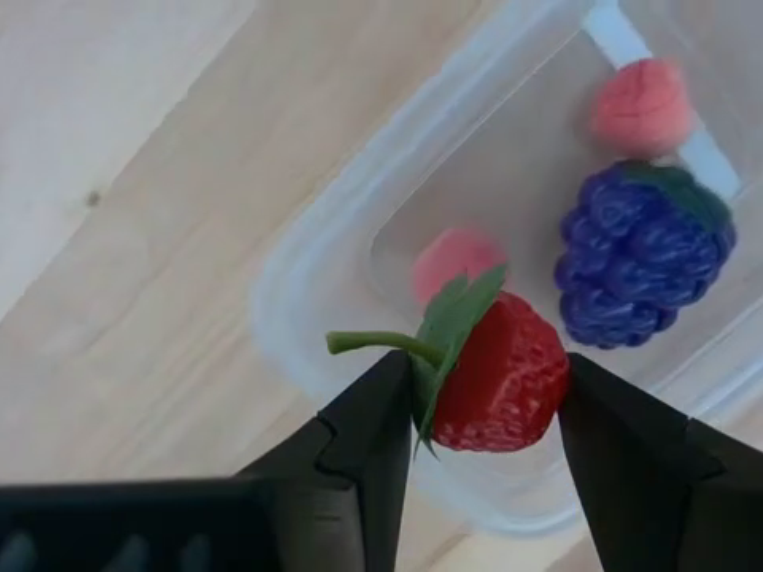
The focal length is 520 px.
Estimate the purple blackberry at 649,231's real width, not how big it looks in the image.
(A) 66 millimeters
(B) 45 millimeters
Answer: B
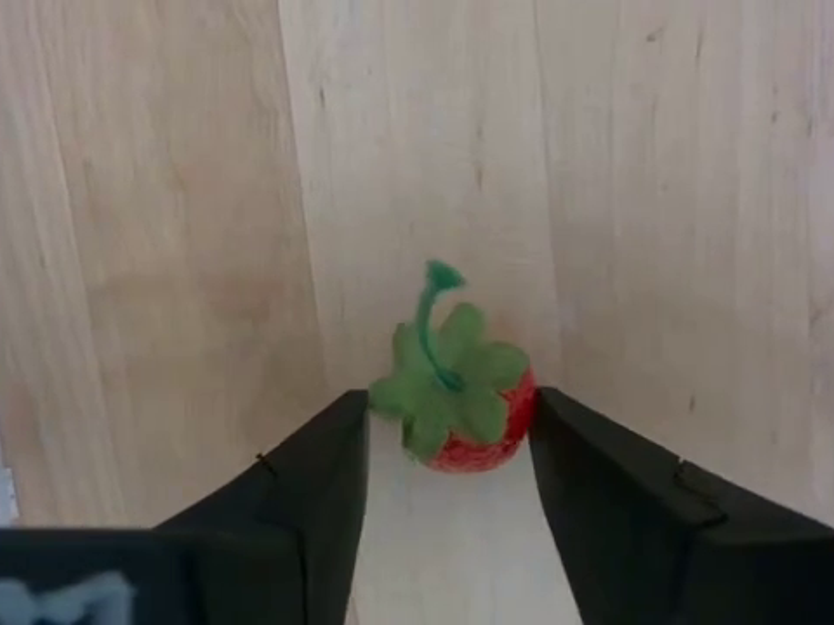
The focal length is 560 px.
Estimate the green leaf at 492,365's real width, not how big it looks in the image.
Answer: 12 millimeters
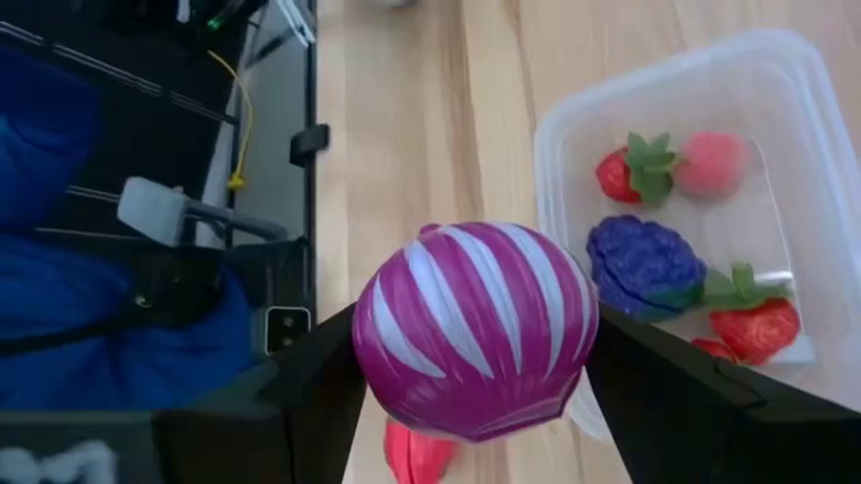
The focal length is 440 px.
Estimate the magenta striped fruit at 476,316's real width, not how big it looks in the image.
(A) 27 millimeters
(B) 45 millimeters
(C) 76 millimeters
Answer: B
